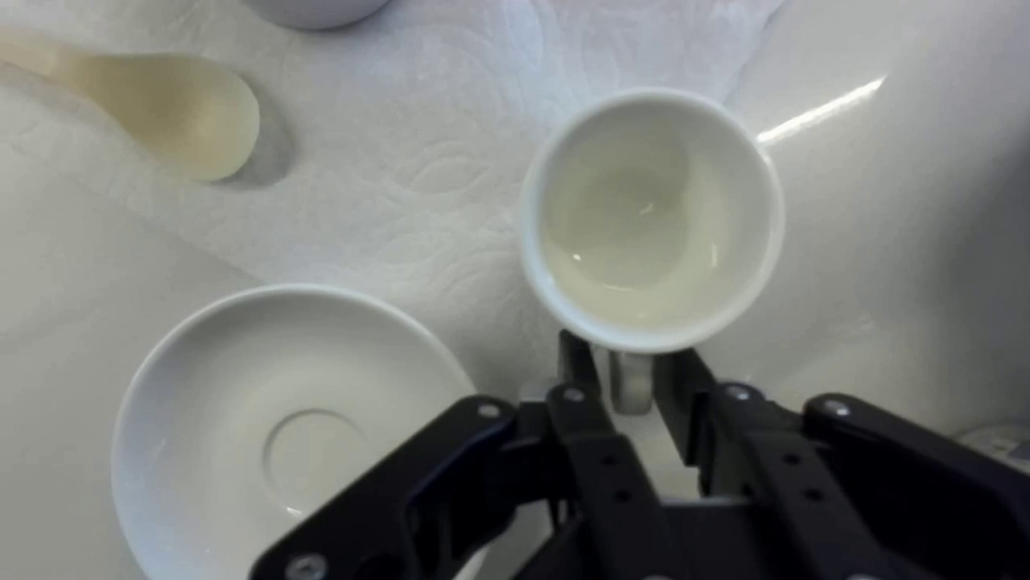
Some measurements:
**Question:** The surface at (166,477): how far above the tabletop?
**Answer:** Around 1.6 centimeters.

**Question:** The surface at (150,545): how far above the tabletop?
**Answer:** Around 2.0 centimeters.

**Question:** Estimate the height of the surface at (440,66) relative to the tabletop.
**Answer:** Around 0.0 centimeters.

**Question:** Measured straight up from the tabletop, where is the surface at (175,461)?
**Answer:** Around 1.5 centimeters.

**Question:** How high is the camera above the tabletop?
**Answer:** Around 19.5 centimeters.

